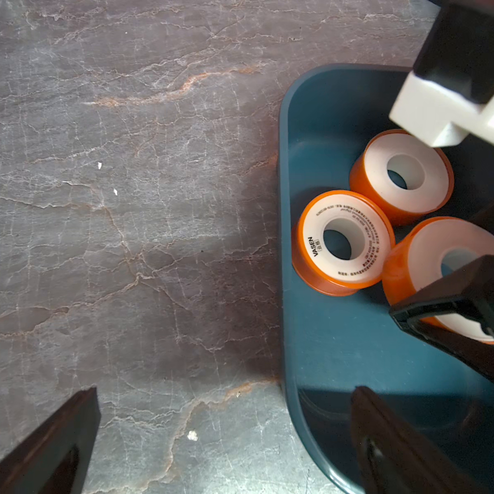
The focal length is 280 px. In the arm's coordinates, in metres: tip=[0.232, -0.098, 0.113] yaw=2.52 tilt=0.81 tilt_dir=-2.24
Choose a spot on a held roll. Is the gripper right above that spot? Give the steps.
Held roll: pixel (429, 248)
Spot straight below the gripper: (215, 375)
Offset right in the picture ≈ 0.130 m
Offset up in the picture ≈ 0.070 m
Picture right, in the arm's axes = (cos(yaw), sin(yaw)) = (cos(2.52), sin(2.52)) = (-0.813, 0.582)
Picture up, in the arm's axes = (-sin(yaw), cos(yaw)) = (-0.582, -0.813)
Move = offset right × picture right + offset up × picture up = 0.130 × (-0.813, 0.582) + 0.070 × (-0.582, -0.813) = (-0.146, 0.019) m
Goal = tip + move = (0.232, -0.098) + (-0.146, 0.019) = (0.086, -0.079) m
Length of the move = √((-0.146)² + 0.019²) = 0.147 m
Lined up (within 0.02 m)? 0.147 ≥ 0.02, so no
